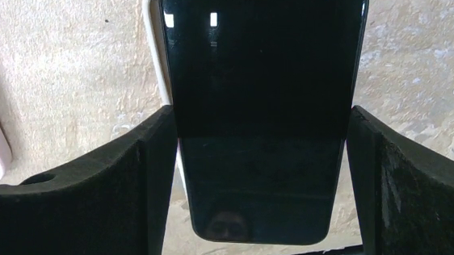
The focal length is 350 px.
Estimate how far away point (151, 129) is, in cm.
11.3
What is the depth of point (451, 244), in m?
0.07
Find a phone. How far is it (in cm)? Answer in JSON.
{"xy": [264, 22], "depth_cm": 12.3}
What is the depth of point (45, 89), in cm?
16.2
